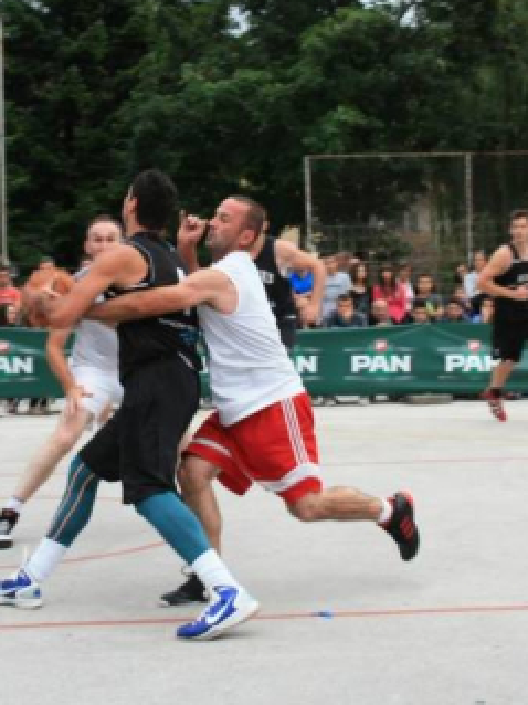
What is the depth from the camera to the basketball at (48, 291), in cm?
534.8
